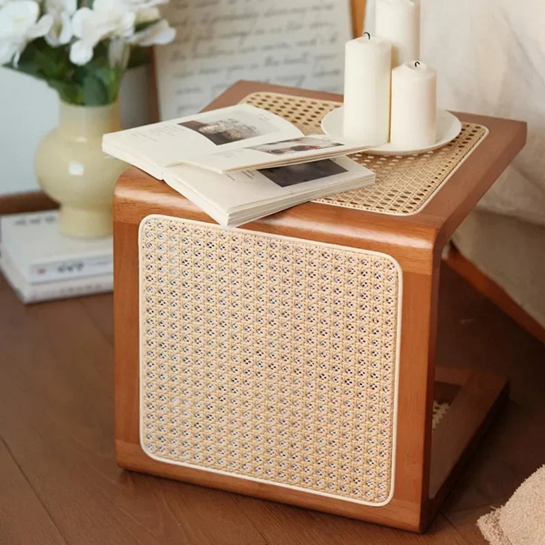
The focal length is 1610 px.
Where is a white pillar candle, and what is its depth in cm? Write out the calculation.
Position in the image: (366, 90)
Endpoints: (366, 143), (368, 33)
Apparent span = √((368 - 366)² + (143 - 33)²) = 110 px
Actual span ≈ 13.6 cm
Distance from the camera = focal length · actual span / apparent span = 1610 · 13.6 / 110 = 199.1 cm
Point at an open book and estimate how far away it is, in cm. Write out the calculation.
Position in the image: (239, 161)
Endpoints: (102, 145), (374, 176)
Apparent span = √((374 - 102)² + (176 - 145)²) = 274 px
Actual span ≈ 32.1 cm
Distance from the camera = focal length · actual span / apparent span = 1610 · 32.1 / 274 = 188.6 cm
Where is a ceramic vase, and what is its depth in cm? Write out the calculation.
Position in the image: (81, 168)
Endpoints: (80, 105), (81, 236)
Apparent span = √((81 - 80)² + (236 - 105)²) = 131 px
Actual span ≈ 20.6 cm
Distance from the camera = focal length · actual span / apparent span = 1610 · 20.6 / 131 = 253.2 cm
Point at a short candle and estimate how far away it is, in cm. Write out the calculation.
Position in the image: (413, 105)
Endpoints: (413, 148), (414, 60)
Apparent span = √((414 - 413)² + (148 - 60)²) = 88 px
Actual span ≈ 10.7 cm
Distance from the camera = focal length · actual span / apparent span = 1610 · 10.7 / 88 = 195.8 cm
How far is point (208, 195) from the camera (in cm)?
181.7
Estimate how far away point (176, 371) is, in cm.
196.4
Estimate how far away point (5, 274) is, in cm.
263.1
